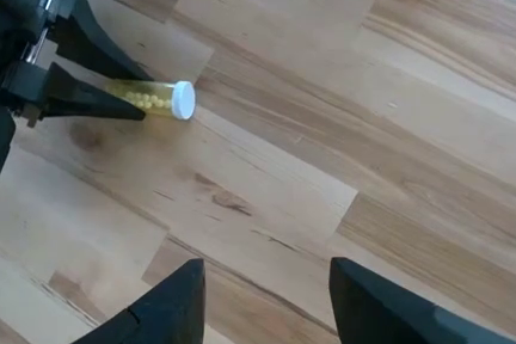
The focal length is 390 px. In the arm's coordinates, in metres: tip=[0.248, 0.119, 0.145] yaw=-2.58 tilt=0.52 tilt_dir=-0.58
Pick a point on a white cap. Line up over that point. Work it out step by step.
White cap: at (183, 98)
Spot straight below the gripper: (307, 258)
Error right in the picture ≈ -0.085 m
Error up in the picture ≈ 0.113 m
Picture right, in the arm's axes = (cos(yaw), sin(yaw)) = (cos(-2.58), sin(-2.58)) = (-0.846, -0.533)
Picture up, in the arm's axes = (-sin(yaw), cos(yaw)) = (0.533, -0.846)
Move = error right × picture right + error up × picture up = -0.085 × (-0.846, -0.533) + 0.113 × (0.533, -0.846) = (0.132, -0.050) m
Target = tip + move = (0.248, 0.119) + (0.132, -0.050) = (0.380, 0.069) m
Distance to move = √(0.132² + (-0.050)²) = 0.141 m
Lined up before the move (within 0.02 m)? 0.141 ≥ 0.02, so no
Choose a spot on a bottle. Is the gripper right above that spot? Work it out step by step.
Bottle: at (159, 98)
Spot straight below the gripper: (307, 258)
Error right in the picture ≈ -0.100 m
Error up in the picture ≈ 0.114 m
Picture right, in the arm's axes = (cos(yaw), sin(yaw)) = (cos(-2.58), sin(-2.58)) = (-0.846, -0.533)
Picture up, in the arm's axes = (-sin(yaw), cos(yaw)) = (0.533, -0.846)
Move = error right × picture right + error up × picture up = -0.100 × (-0.846, -0.533) + 0.114 × (0.533, -0.846) = (0.145, -0.043) m
Target = tip + move = (0.248, 0.119) + (0.145, -0.043) = (0.393, 0.076) m
Distance to move = √(0.145² + (-0.043)²) = 0.151 m
Lined up (within 0.02 m)? 0.151 ≥ 0.02, so no
